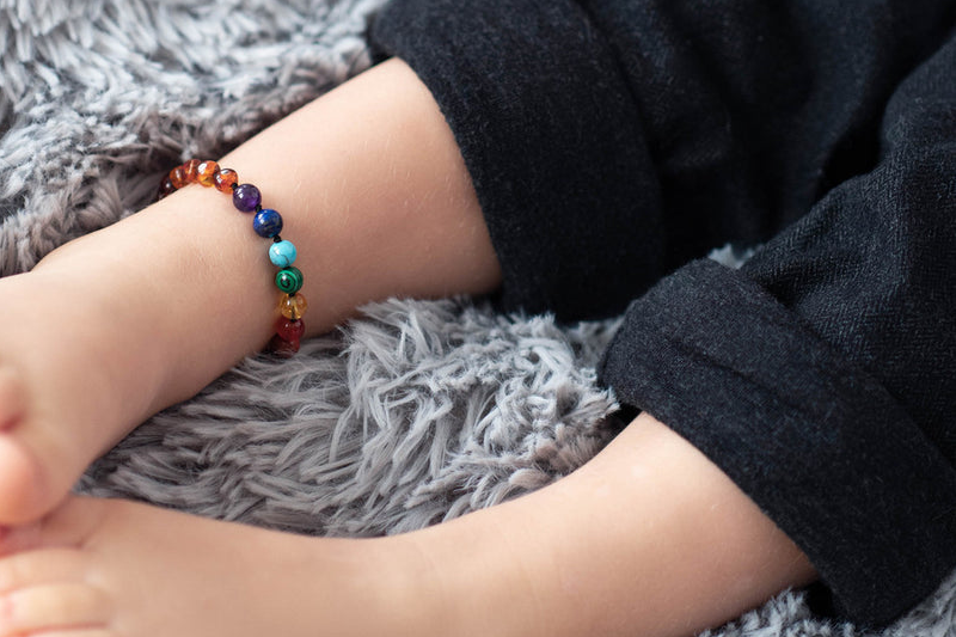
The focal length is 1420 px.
Distance of the beaded anklet near <265, 231> from the lens (inches)? Digits only. -> 13.2
